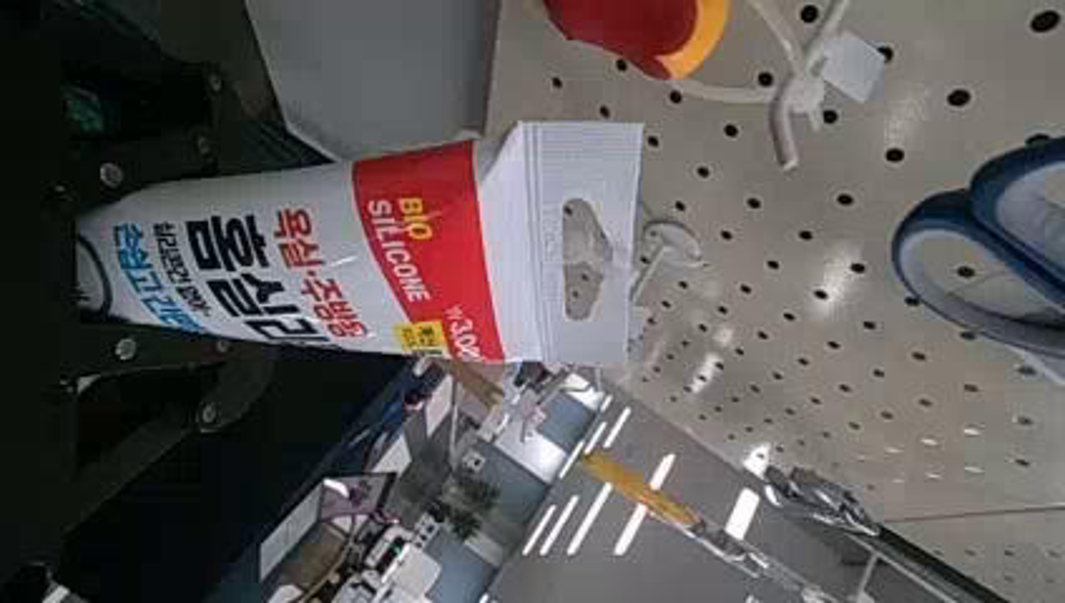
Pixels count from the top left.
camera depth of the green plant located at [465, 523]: 236.8 inches
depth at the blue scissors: 4.7 inches
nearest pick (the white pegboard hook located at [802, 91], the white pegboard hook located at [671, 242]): the white pegboard hook located at [802, 91]
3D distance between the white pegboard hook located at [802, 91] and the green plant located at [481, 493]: 254.5 inches
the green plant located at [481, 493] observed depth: 243.4 inches
